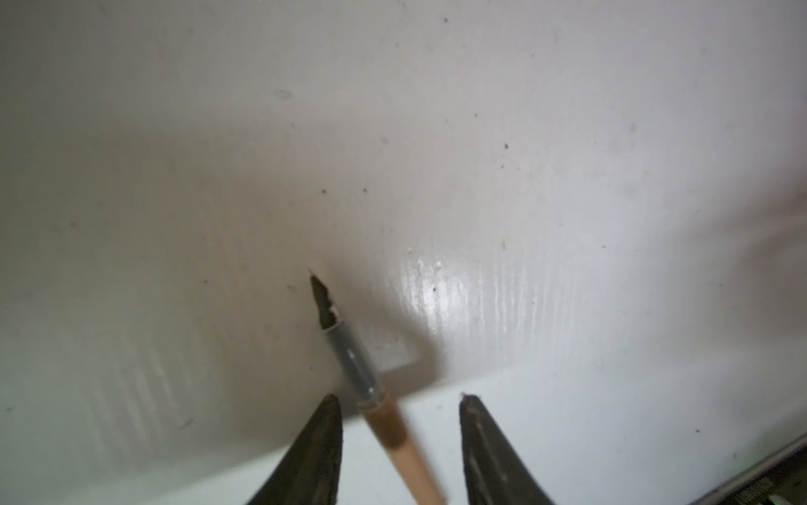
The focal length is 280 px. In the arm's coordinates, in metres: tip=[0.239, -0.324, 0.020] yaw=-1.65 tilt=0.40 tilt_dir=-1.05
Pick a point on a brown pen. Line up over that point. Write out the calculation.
Brown pen: pixel (384, 419)
Spot straight below the gripper: (391, 393)
Offset right in the image ~ -0.003 m
Offset up in the image ~ -0.010 m
Image right, in the arm's axes = (cos(yaw), sin(yaw)) = (cos(-1.65), sin(-1.65)) = (-0.079, -0.997)
Image up, in the arm's axes = (-sin(yaw), cos(yaw)) = (0.997, -0.079)
Move = offset right * image right + offset up * image up = -0.003 * (-0.079, -0.997) + (-0.010) * (0.997, -0.079) = (-0.010, 0.004) m
Target = tip + move = (0.239, -0.324) + (-0.010, 0.004) = (0.229, -0.320) m
Length of the move = sqrt((-0.010)**2 + 0.004**2) = 0.011 m
Lined up to begin with (within 0.02 m)? 0.011 < 0.02, so yes
